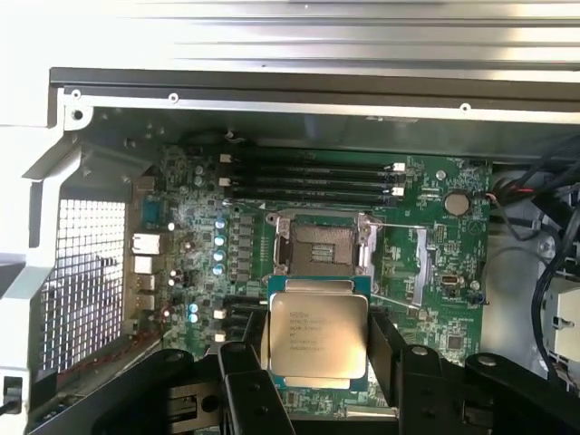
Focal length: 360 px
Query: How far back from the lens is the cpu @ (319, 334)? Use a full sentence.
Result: The camera is separated from the cpu @ (319, 334) by 14.5cm.
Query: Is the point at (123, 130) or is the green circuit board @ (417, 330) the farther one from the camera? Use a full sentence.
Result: Between the green circuit board @ (417, 330) and the point at (123, 130), the one that lies farther from the camera is the green circuit board @ (417, 330).
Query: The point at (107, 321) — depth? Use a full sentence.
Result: Relative to the camera, the point at (107, 321) sits at a depth of 27.6cm.
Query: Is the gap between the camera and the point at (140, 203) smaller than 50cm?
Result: Yes
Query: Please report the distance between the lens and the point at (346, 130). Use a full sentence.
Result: The point at (346, 130) sits 25.1cm from the camera.
